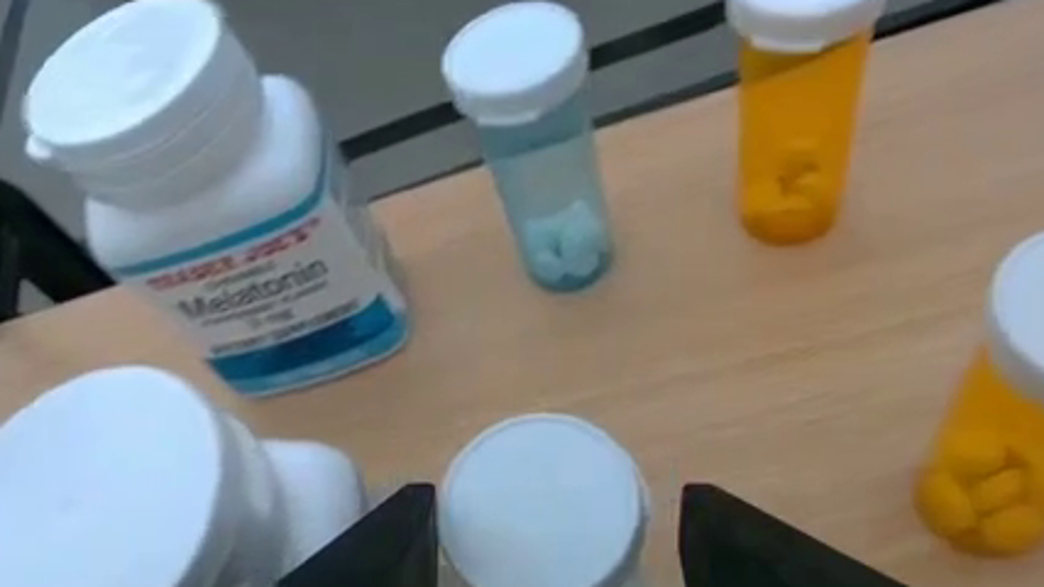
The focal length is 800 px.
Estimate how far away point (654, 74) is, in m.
1.463
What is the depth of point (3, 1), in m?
2.398
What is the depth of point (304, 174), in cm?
14.8
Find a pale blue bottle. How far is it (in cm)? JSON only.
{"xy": [548, 546], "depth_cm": 9.7}
